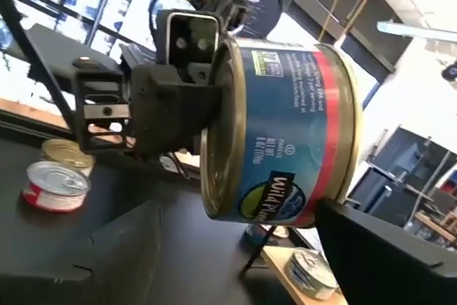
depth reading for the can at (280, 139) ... 10 cm.
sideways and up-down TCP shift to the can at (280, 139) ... 1 cm right / 3 cm up.
